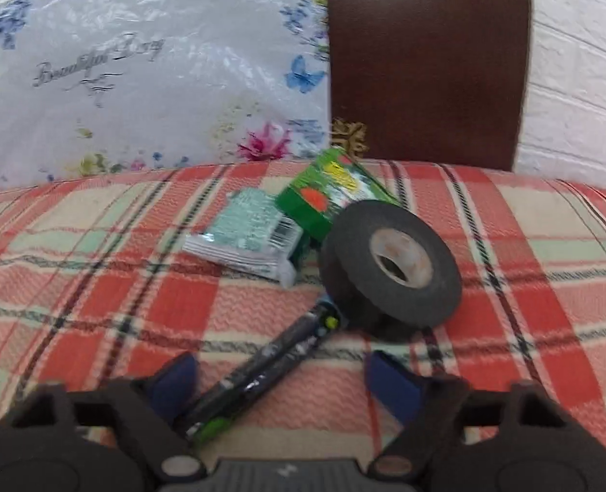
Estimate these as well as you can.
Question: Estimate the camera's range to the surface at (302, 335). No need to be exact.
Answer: 145 mm

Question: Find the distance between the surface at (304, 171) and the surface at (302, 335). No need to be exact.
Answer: 98 mm

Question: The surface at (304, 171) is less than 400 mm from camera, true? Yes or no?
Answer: Yes

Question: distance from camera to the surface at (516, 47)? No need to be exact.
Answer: 261 mm

